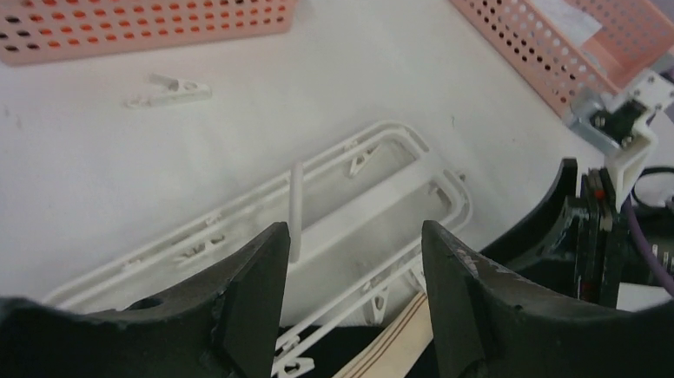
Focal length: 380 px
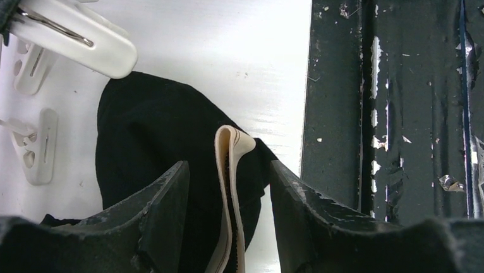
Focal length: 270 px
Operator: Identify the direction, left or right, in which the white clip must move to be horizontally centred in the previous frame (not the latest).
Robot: Right.
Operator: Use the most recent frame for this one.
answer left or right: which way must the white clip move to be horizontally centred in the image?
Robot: Right.
